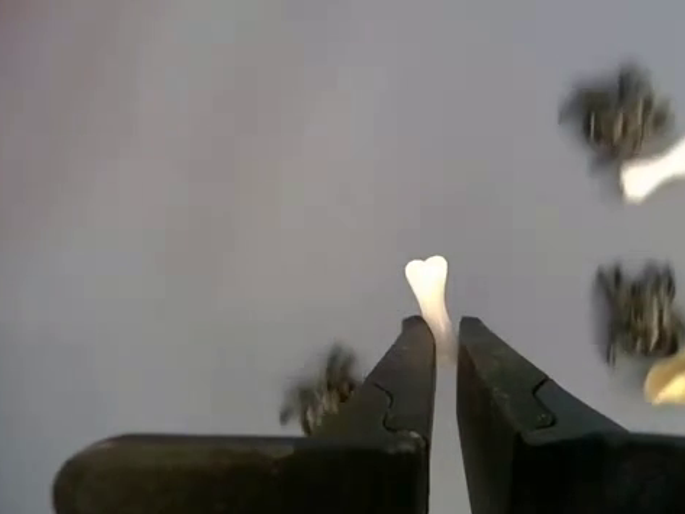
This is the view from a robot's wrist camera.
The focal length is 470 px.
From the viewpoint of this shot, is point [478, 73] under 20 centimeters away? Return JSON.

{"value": true}

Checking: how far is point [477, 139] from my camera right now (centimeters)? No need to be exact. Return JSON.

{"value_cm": 14}

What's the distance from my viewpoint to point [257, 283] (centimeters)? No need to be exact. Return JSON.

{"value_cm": 14}

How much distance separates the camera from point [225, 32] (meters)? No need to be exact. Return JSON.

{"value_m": 0.15}

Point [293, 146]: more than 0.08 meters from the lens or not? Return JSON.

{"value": true}

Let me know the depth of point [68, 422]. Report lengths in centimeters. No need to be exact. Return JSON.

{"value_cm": 15}

